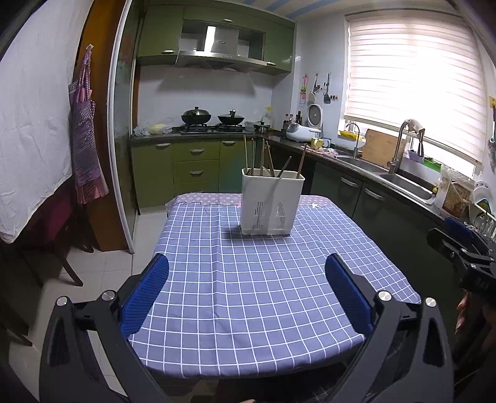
- Which is the far one, the white slotted utensil holder @ column 271, row 205 or the blue checked cloth @ column 260, row 288?
- the white slotted utensil holder
- The white slotted utensil holder @ column 271, row 205 — how wide is it in reality?
- 13.9cm
- How far does the white slotted utensil holder @ column 271, row 205 sit from the blue checked cloth @ column 260, row 288?
- 19.9cm
